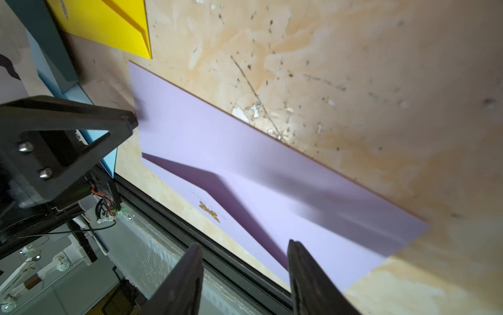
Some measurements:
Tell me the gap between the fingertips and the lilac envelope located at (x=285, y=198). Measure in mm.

40mm away.

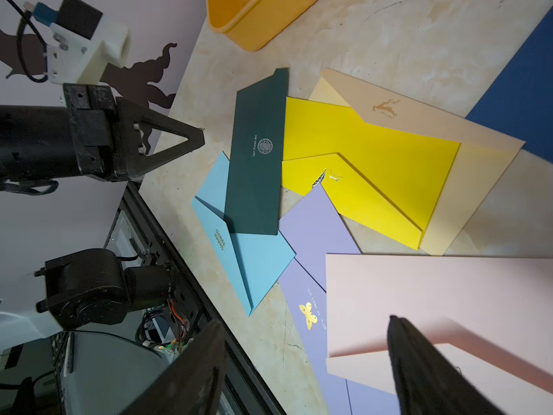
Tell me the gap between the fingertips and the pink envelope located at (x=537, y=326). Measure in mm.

181mm away.

